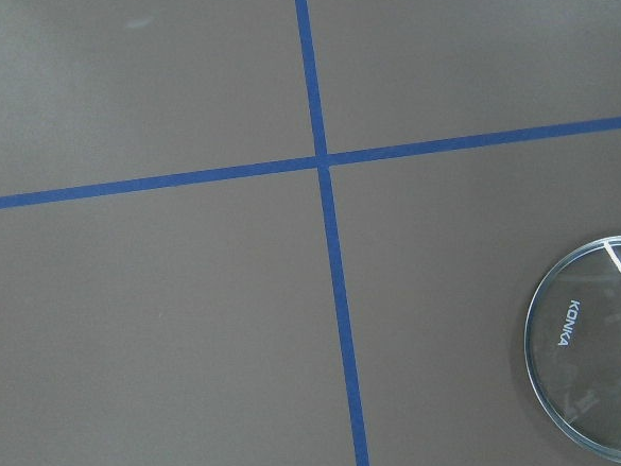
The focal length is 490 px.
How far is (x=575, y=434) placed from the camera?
0.372 m

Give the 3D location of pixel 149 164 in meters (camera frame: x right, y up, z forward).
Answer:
(-0.135, 0.058, 0.413)

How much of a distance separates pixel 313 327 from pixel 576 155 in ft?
0.850

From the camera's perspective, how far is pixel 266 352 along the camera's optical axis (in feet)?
1.296

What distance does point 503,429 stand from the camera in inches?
15.15

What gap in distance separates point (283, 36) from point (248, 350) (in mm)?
266

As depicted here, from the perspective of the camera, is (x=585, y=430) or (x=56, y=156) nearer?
(x=585, y=430)

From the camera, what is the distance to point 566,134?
0.408 m

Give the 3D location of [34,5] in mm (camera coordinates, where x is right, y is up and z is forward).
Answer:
(-242, 199, 431)

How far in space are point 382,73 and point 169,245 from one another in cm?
22.9

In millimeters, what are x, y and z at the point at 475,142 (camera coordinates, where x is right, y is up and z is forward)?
(137, 75, 409)

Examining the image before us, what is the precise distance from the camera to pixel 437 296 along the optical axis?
39.7cm

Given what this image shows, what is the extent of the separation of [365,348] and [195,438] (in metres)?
0.152

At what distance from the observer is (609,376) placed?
0.386 m

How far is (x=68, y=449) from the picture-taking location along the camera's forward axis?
15.38 inches

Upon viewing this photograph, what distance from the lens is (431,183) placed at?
1.333 feet

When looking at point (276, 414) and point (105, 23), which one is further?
point (105, 23)

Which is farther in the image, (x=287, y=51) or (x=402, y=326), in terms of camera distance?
(x=287, y=51)

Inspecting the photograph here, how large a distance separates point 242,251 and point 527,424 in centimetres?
26.3

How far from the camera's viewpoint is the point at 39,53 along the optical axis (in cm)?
42.6

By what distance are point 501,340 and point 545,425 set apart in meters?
0.073
